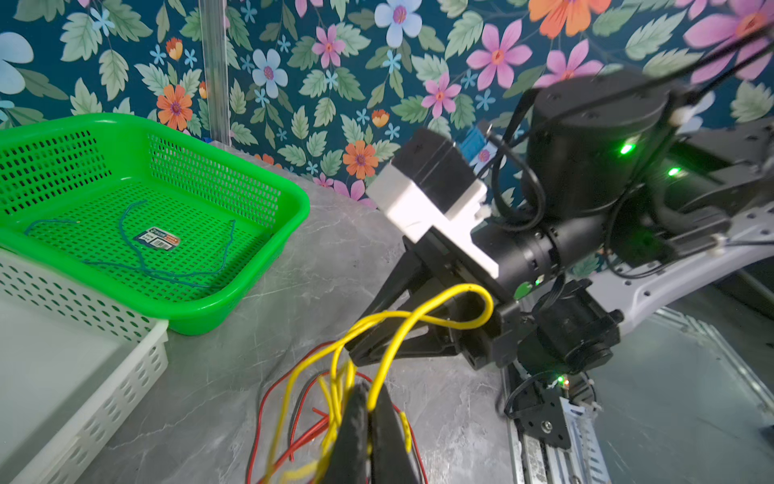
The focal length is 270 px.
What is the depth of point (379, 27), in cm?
51.7
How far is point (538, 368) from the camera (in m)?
0.362
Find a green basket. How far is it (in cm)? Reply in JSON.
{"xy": [82, 167], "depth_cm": 41.7}
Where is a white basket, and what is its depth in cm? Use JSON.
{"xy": [82, 350], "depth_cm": 28.5}
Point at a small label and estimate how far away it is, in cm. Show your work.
Position in the image: (157, 239)
Edges: (142, 232), (175, 247)
Apparent span = √((175 − 142)² + (247 − 232)²) = 36 px
Real span ≈ 5.6 cm
Distance = focal length × real span / apparent span = 270 × 5.6 / 36 = 42.0 cm
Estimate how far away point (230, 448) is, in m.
0.264
